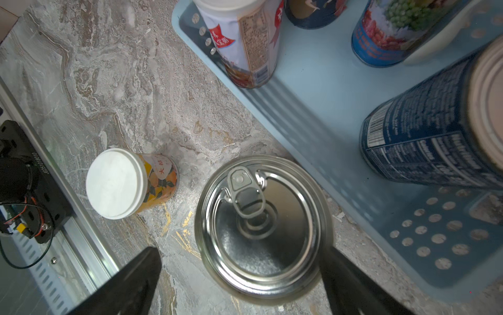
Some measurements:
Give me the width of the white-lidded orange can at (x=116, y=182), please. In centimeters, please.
6.4 cm
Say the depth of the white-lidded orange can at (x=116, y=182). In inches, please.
6.8 in
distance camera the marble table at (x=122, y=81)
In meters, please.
0.268 m
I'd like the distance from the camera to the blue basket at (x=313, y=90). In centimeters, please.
21.3 cm
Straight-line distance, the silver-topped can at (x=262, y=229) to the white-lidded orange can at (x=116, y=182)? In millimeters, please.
151 mm
